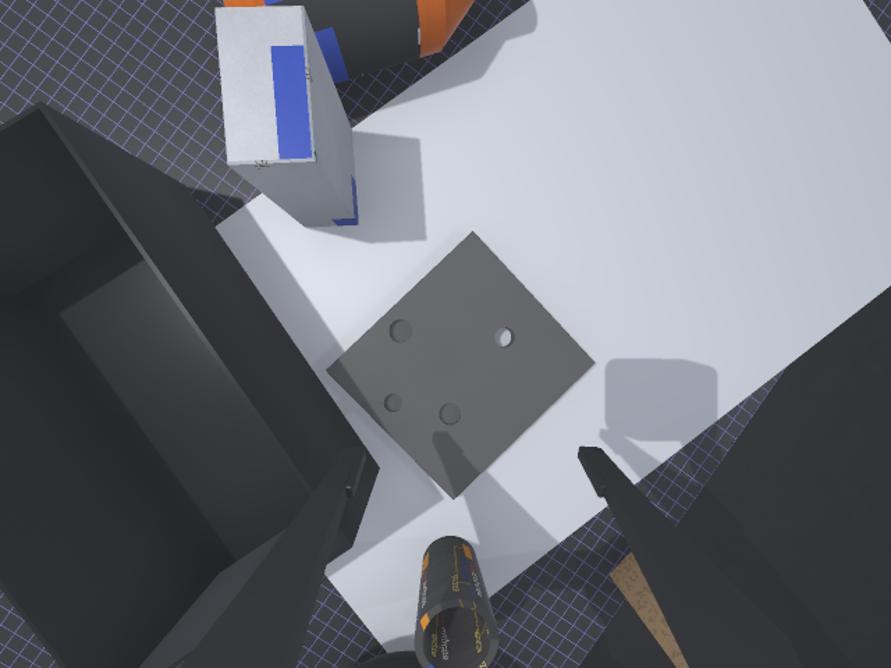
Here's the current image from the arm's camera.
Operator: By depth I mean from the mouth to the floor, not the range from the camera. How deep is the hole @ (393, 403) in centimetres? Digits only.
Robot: 0.4
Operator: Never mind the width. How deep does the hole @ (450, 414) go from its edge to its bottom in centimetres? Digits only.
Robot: 0.3
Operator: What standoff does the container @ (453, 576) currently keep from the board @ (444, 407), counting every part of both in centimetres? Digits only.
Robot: 2.5
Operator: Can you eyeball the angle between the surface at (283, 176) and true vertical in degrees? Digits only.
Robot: 0
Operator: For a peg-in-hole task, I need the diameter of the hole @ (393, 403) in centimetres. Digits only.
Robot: 1.0
